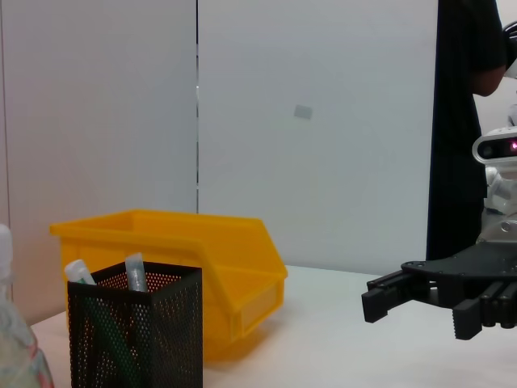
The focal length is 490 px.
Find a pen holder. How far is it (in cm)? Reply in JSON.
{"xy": [135, 339], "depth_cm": 33.4}
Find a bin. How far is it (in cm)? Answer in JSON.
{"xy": [245, 272], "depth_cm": 57.2}
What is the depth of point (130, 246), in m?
0.482
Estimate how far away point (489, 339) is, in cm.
53.7
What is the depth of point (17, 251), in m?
0.556
